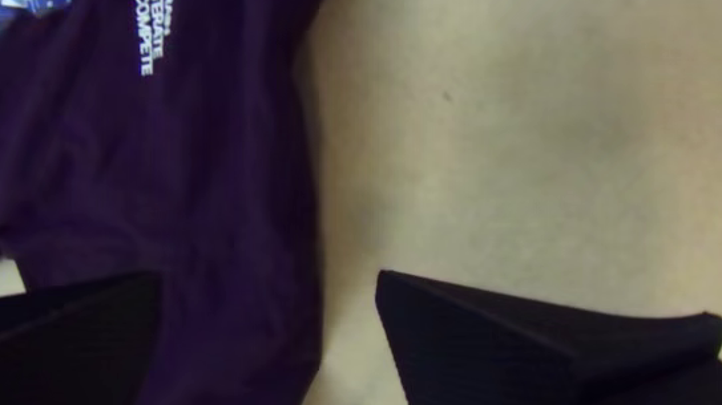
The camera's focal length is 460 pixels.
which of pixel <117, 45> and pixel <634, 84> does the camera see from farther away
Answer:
Pixel <117, 45>.
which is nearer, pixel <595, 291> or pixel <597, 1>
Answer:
Pixel <597, 1>.
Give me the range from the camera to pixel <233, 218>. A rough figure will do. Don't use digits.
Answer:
Nineteen centimetres.
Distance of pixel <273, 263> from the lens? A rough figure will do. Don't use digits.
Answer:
Eighteen centimetres.
